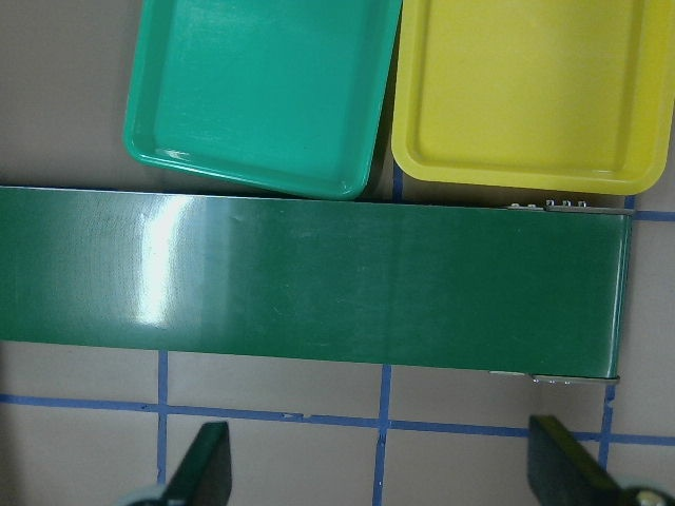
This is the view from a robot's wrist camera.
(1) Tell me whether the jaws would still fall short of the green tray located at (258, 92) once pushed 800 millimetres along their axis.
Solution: No.
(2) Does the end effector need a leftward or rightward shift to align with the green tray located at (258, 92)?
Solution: Left.
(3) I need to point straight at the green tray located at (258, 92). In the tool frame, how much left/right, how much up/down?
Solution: 97 millimetres left; 185 millimetres up.
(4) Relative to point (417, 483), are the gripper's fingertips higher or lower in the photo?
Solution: Higher.
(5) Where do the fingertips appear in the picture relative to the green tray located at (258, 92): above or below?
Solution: Below.
